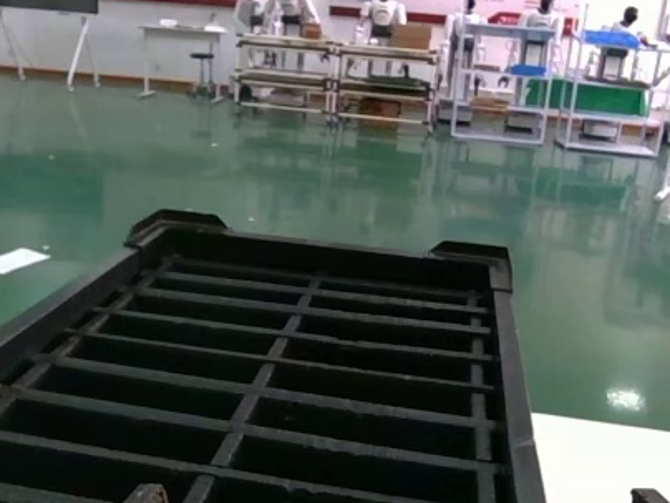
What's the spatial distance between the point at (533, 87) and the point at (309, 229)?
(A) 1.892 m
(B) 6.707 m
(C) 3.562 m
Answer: C
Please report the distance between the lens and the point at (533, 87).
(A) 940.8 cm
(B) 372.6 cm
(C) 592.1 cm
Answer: C
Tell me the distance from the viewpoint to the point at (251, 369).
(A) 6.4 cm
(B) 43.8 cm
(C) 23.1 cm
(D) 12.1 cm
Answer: B
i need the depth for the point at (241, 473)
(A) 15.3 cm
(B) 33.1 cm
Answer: B
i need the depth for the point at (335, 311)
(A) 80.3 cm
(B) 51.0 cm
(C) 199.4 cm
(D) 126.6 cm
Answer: B
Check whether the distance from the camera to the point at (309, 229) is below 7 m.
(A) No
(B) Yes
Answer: B
